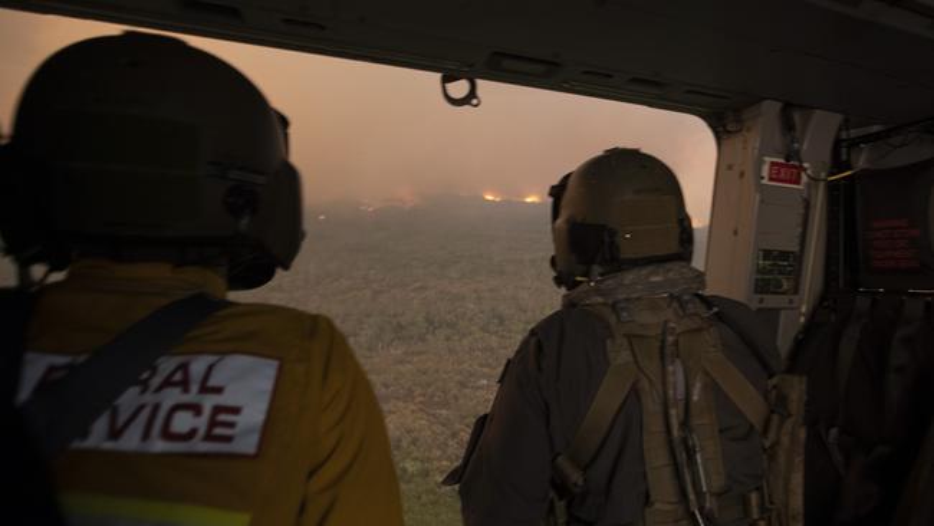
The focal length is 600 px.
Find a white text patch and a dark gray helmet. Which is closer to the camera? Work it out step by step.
White text patch: at (177, 404), depth ≈ 62.5 cm
Dark gray helmet: at (617, 217), depth ≈ 130.1 cm
Compare the depths: 62.5 < 130.1
Closer: white text patch
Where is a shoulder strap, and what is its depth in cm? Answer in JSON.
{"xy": [111, 372], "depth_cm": 60.6}
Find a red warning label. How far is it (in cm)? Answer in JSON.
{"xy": [893, 245], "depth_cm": 172.4}
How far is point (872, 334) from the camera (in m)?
1.699
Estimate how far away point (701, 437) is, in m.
1.153
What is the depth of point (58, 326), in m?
0.645
